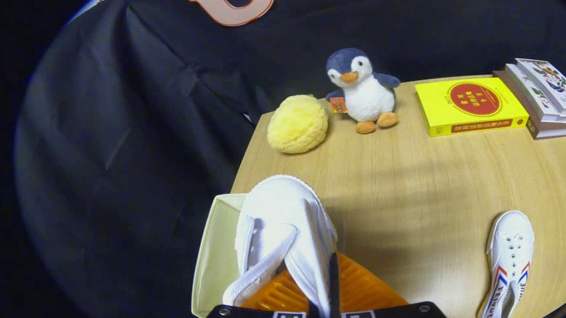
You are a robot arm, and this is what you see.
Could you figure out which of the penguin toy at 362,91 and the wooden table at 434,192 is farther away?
penguin toy
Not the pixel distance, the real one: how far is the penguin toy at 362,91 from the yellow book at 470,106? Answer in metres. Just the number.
0.261
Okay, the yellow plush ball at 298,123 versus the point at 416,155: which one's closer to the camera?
point at 416,155
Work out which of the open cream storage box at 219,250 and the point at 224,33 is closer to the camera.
open cream storage box at 219,250
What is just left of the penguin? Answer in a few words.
Fluffy yellow ball
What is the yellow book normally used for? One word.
Reading
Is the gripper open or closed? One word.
Closed
